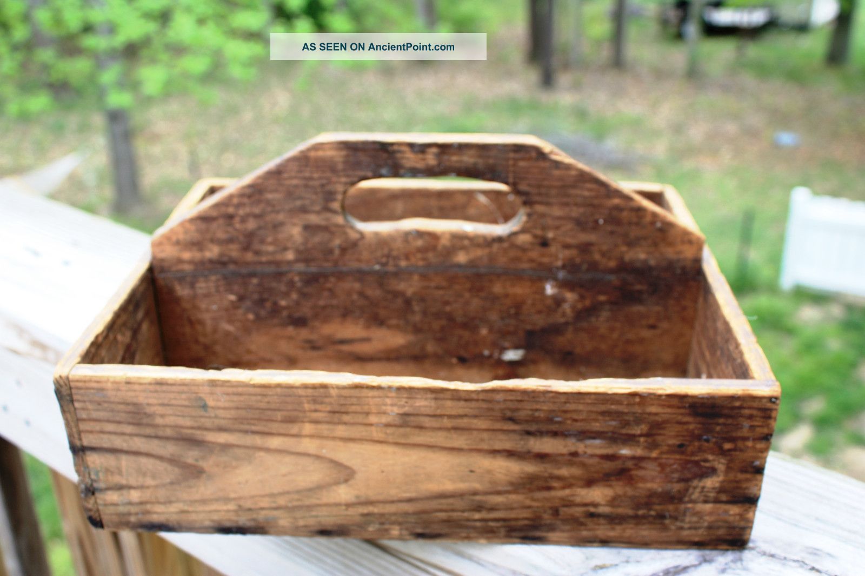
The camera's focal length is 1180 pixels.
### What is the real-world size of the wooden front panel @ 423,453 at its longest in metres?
0.322 m.

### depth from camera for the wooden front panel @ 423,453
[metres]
0.557 m.

